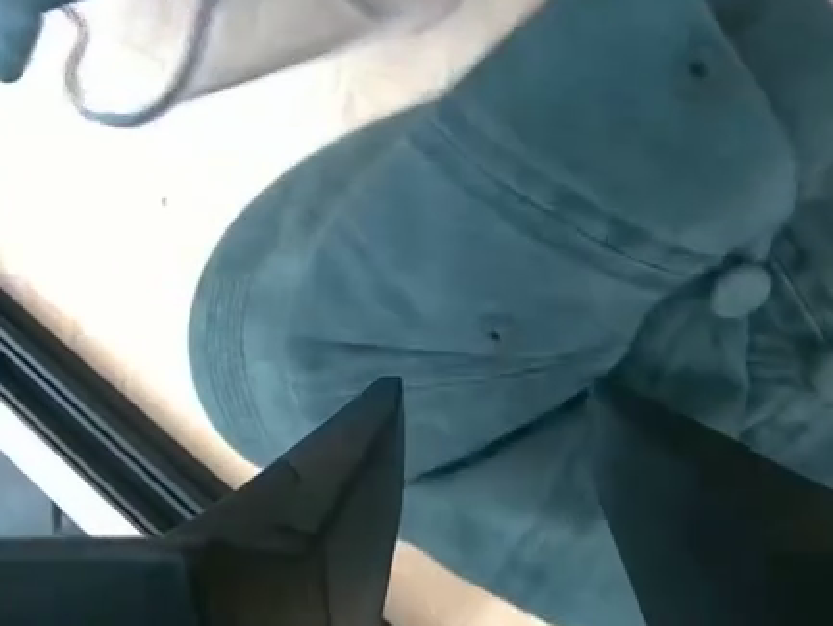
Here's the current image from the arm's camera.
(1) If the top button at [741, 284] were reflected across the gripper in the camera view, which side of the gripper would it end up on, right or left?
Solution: Left
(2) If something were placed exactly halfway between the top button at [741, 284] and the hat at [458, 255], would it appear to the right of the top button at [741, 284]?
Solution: No
